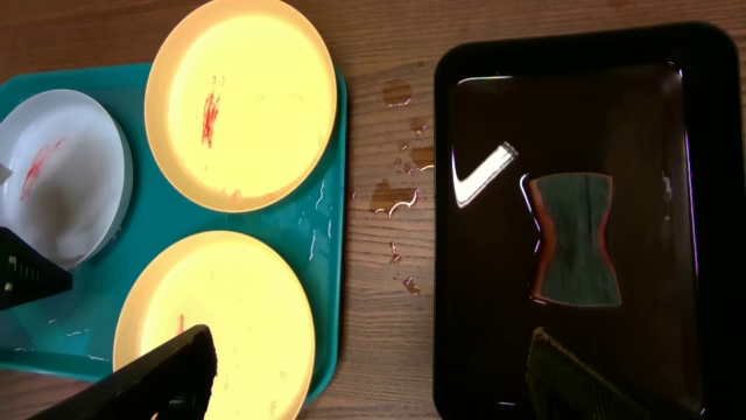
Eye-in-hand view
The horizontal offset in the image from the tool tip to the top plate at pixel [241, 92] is 4.6 inches to the left.
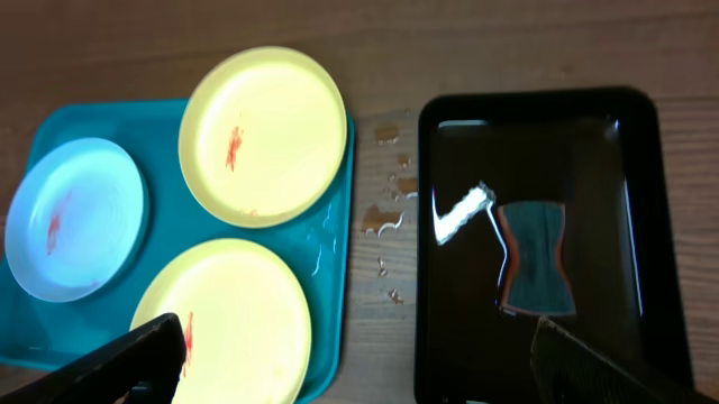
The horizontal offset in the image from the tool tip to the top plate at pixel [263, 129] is 4.0 inches to the left.
